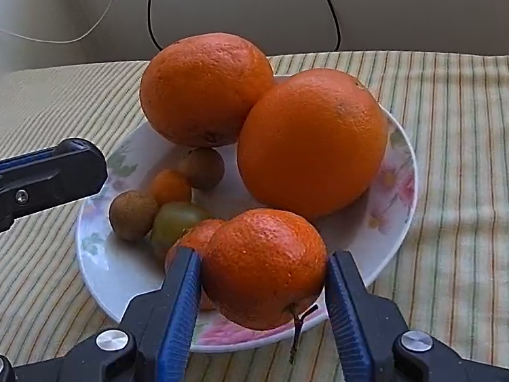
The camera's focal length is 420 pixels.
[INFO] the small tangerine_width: 1.4 inches
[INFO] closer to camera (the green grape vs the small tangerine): the small tangerine
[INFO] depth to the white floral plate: 7.4 inches
